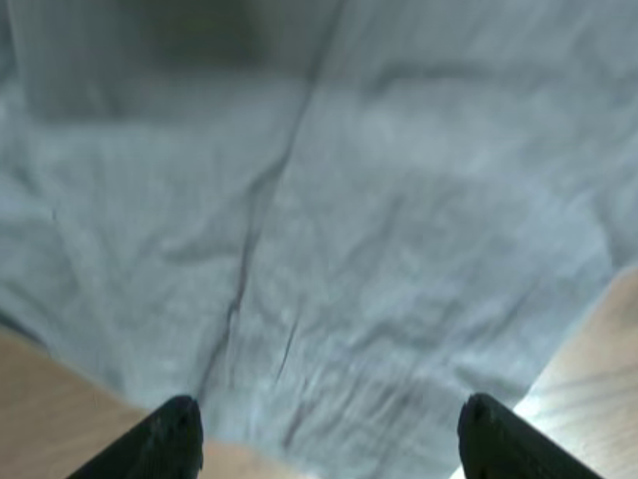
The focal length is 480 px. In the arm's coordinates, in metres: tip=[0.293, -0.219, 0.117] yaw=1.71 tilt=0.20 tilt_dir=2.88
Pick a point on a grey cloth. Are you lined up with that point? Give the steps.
Grey cloth: at (310, 229)
Spot straight below the gripper: (309, 259)
Offset right in the picture ≈ 0.000 m
Offset up in the picture ≈ 0.013 m
Picture right, in the arm's axes = (cos(yaw), sin(yaw)) = (cos(1.71), sin(1.71)) = (-0.139, 0.990)
Picture up, in the arm's axes = (-sin(yaw), cos(yaw)) = (-0.990, -0.139)
Move = offset right · picture right + offset up · picture up = 0.000 · (-0.139, 0.990) + 0.013 · (-0.990, -0.139) = (-0.013, -0.002) m
Target = tip + move = (0.293, -0.219) + (-0.013, -0.002) = (0.280, -0.221) m
Length of the move = √((-0.013)² + (-0.002)²) = 0.013 m
Lined up (within 0.02 m)? 0.013 < 0.02, so yes
